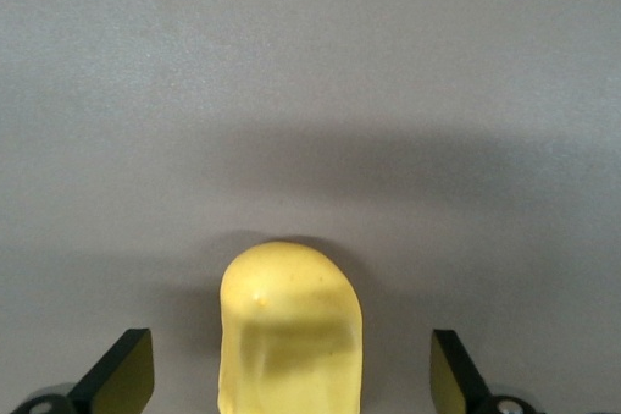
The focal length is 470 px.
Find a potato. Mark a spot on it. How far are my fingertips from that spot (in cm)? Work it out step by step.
Where the fingertips would meet: at (292, 361), depth ≈ 16.4 cm
Potato: at (290, 355), depth ≈ 15.1 cm
Ahead = object depth - fingertip depth = 15.1 - 16.4 = -1.3 cm
Right of the fingertips ≈ 0.0 cm
Down from the fingertips ≈ -0.7 cm
Distance = sqrt(ahead^2 + right^2 + down^2) = sqrt((-1.3)^2 + 0.0^2 + (-0.7)^2) = 1.5 cm
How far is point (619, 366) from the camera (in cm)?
20.6
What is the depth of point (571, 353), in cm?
20.4
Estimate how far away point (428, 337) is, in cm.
20.1
